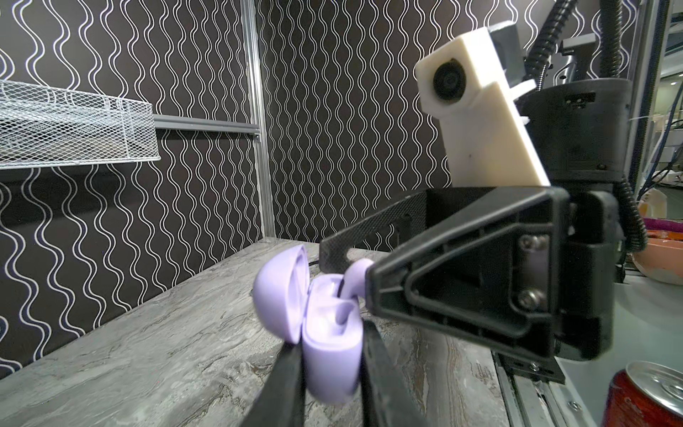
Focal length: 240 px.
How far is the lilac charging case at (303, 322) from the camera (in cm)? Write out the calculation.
Actual span ~ 3.5 cm
Edge pixels: (258, 317), (362, 329)
Span in pixels = sqrt((362 - 258)**2 + (329 - 317)**2) = 105 px
Distance from the camera = focal length * actual span / span in pixels = 240 * 3.5 / 105 = 8.0 cm
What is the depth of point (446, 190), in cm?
14.1
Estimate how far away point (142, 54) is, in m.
0.584
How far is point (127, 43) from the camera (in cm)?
55.4
